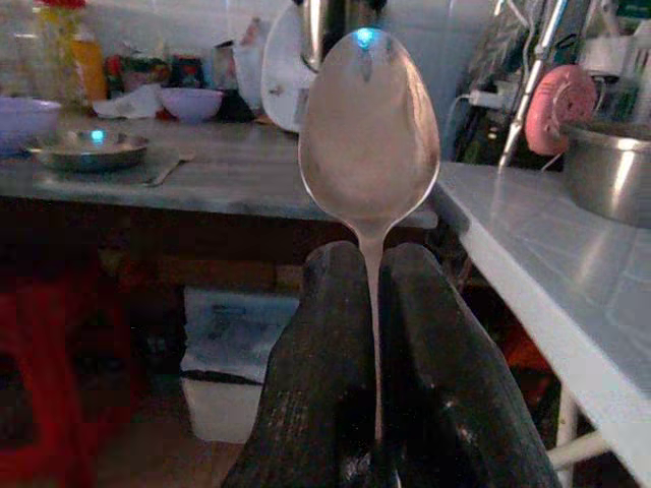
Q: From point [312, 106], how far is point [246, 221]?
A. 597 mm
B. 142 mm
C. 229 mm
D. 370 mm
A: D
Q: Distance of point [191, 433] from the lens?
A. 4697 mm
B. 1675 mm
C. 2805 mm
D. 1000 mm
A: D
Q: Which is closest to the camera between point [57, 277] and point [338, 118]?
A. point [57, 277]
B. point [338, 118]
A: B
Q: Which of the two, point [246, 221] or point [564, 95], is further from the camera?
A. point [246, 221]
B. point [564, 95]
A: B
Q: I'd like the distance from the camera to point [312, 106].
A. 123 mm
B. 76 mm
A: A
